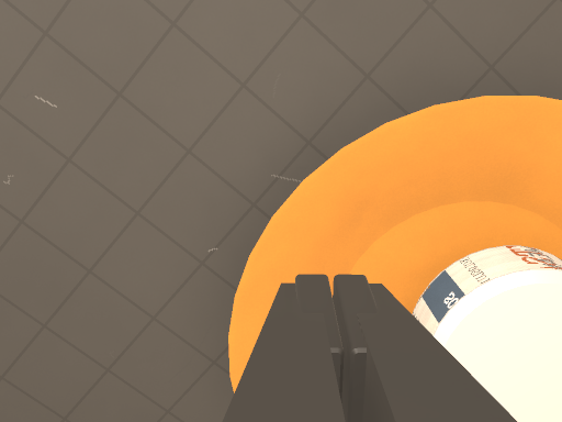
**Question:** Distance from the jaw tips to the plate at (412,204) along the approach axis?
**Answer:** 4.8 inches.

**Question:** How would you describe where the can at (503,325) is, relative to the fingers, on all three gripper axes?
**Answer:** 3.1 inches to the right, then 2.1 inches down, then 3.5 inches forward.

**Question:** how much further forward from the fingertips to pixel (55,345)
**Answer:** 4.9 inches.

**Question:** Looking down the gripper's axis, how far ahead of the tips is pixel (157,59)?
**Answer:** 5.0 inches.

**Question:** If you want to line up with pixel (55,345), is it a left or a right move?
**Answer:** Left.

**Question:** From the jaws, how far left or right is pixel (157,59)?
**Answer:** 2.3 inches to the left.

**Question:** At what distance from the camera does pixel (124,303) appear?
**Answer:** 9.5 inches.

**Question:** Operator question: is the plate at (412,204) on the right of the gripper? Answer yes or no.
**Answer:** Yes.

